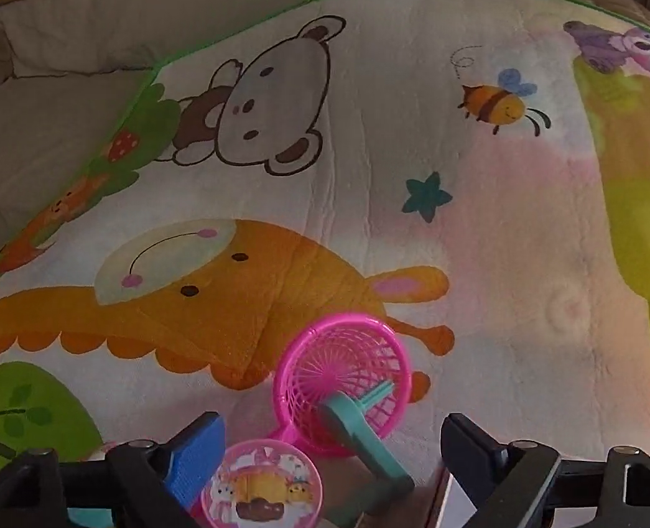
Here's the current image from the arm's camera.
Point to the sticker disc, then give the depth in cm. 262,497, 18.7 cm
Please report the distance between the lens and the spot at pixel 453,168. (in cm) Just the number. 38.3
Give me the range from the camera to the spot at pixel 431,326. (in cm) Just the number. 33.1
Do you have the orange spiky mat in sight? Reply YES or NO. NO
